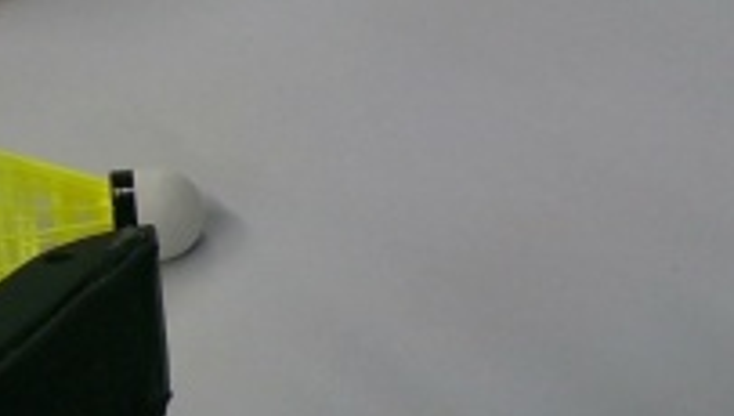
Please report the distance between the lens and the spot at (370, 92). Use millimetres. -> about 274 mm
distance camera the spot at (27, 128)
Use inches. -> about 12 in
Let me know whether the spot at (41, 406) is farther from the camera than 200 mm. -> no
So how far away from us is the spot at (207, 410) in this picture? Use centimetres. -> about 20 cm
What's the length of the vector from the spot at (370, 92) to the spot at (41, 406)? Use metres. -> about 0.21 m
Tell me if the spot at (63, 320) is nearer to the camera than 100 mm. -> yes
